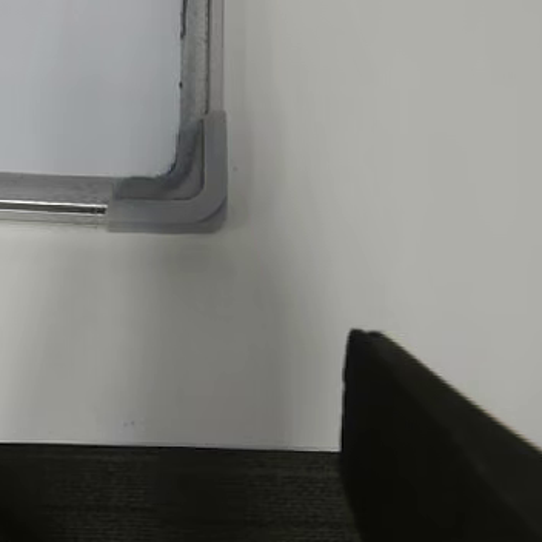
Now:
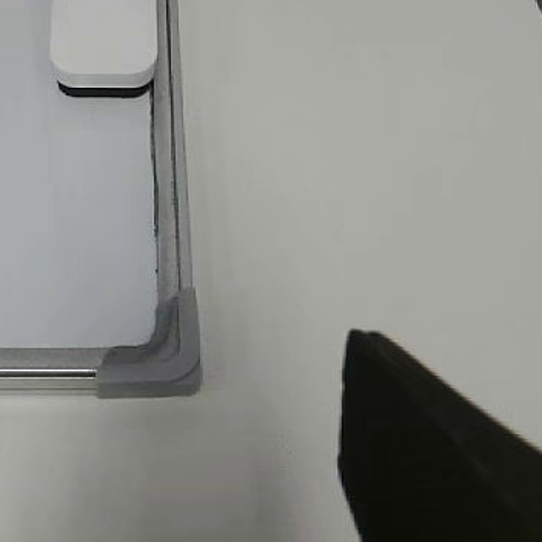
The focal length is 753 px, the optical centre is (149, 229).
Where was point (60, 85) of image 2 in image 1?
out of view
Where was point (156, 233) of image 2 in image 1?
[182, 34]
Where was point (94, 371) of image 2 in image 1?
[104, 207]
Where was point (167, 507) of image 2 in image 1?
[179, 356]
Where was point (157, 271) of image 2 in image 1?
[181, 84]
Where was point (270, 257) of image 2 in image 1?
[317, 70]
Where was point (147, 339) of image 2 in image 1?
[165, 169]
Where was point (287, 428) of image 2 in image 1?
[317, 276]
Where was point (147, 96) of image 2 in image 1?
out of view
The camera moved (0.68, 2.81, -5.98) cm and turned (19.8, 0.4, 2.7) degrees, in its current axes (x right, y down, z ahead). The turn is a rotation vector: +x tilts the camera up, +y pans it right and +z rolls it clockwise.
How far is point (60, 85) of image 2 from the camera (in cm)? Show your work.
In image 1: out of view, so can't triangulate
Depth by eye: about 45.3 cm
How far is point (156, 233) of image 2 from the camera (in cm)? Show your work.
In image 1: (182, 34)
Lens distortion: small
With the camera's turn undone = (182, 34) rotated by (-19.8, -0.4, -2.7) degrees = (173, 297)
Shift in y = 297 - 233 = 64 px
Pixels from centre = 297 - 229 = 68 px
Depth = (focal length * move down - pixels from centre * move ahead) / shift = (753 * 2.81 - 68 * (-5.98)) / 64 = (2115.93 - (-406.64)) / 64 = 2522.57 / 64 = 39.4 cm
